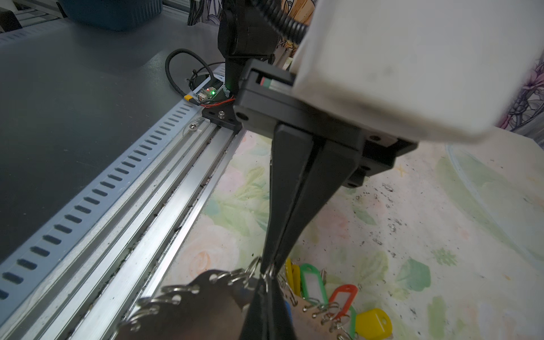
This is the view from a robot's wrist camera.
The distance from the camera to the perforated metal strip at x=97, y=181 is 8.8 in.
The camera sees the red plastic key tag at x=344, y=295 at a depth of 7.7 in.
